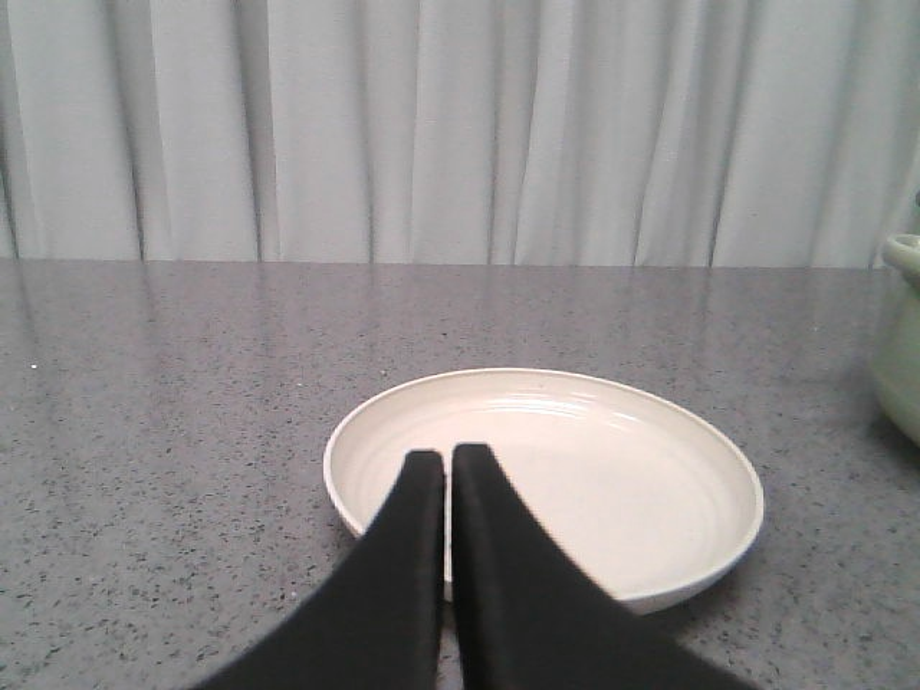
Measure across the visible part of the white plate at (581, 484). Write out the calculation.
Real span ≈ 19.6 cm
Edge pixels: (344, 419), (754, 532)
Span in the image = √((754 - 344)² + (532 - 419)²) = 425 px
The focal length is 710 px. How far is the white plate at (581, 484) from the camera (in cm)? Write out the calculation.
Distance from the camera = focal length × real span / span in the image = 710 × 19.6 / 425 = 32.7 cm
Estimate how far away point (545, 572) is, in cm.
7.8
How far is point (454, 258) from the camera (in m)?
0.78
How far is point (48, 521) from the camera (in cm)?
33.2
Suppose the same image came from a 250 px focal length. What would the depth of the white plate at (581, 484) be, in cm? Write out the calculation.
Distance from the camera = focal length × real span / span in the image = 250 × 19.6 / 425 = 11.5 cm
